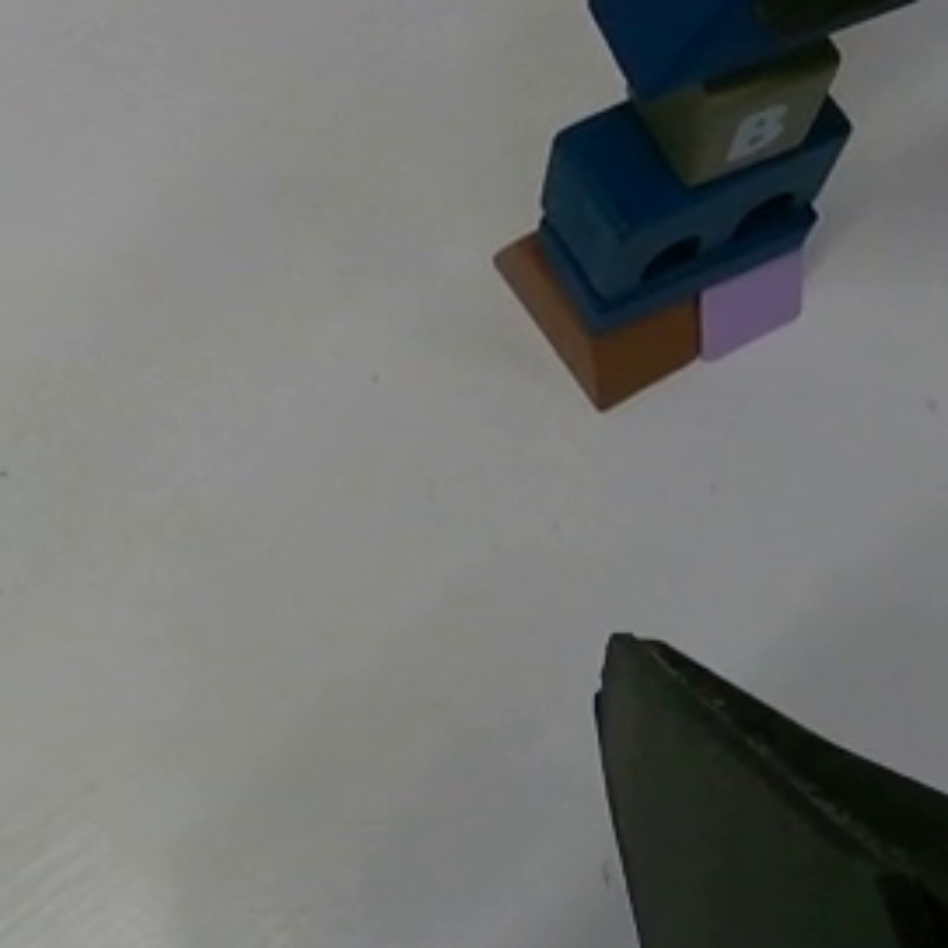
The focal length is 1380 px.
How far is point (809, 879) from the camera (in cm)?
9.2
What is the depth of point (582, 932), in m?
0.308
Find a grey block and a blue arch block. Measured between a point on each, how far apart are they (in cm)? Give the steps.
Grey block: pixel (722, 127), depth: about 27.6 cm
Blue arch block: pixel (676, 22), depth: about 25.7 cm
Difference across the image: about 2.1 cm
Depth difference = 27.6 - 25.7 = 1.9 cm
Straight-line distance = sqrt(difference across the image^2 + depth difference^2) = sqrt(2.1^2 + 1.9^2) = 2.8 cm
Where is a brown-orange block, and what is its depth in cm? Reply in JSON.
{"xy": [613, 365], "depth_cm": 34.1}
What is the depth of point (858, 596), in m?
0.330
